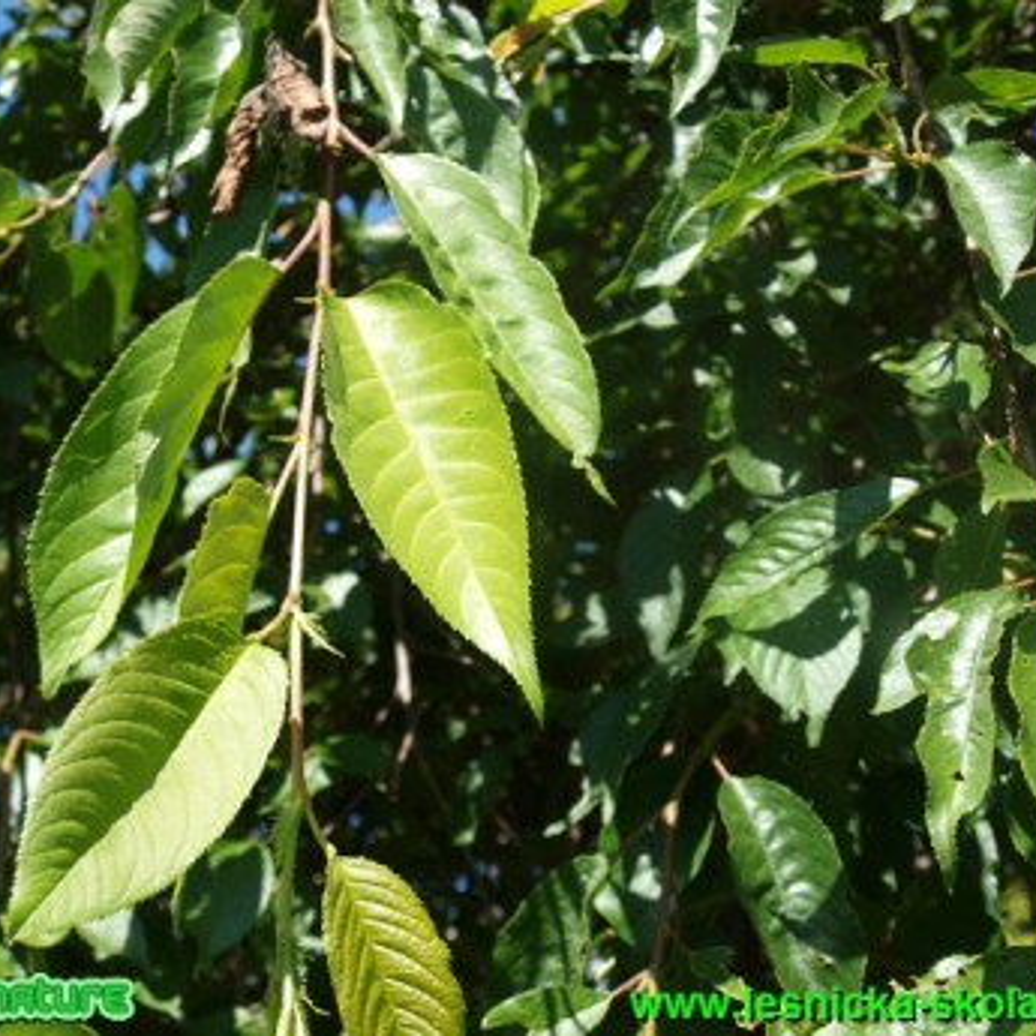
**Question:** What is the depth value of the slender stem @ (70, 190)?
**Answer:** around 572 millimeters

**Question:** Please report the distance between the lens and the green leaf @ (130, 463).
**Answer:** around 406 millimeters

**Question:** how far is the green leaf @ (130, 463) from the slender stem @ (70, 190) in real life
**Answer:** around 183 millimeters

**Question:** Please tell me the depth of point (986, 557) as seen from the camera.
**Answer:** around 473 millimeters

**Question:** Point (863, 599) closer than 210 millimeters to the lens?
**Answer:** no

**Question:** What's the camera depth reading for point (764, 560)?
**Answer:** around 499 millimeters

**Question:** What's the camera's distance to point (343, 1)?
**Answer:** around 514 millimeters

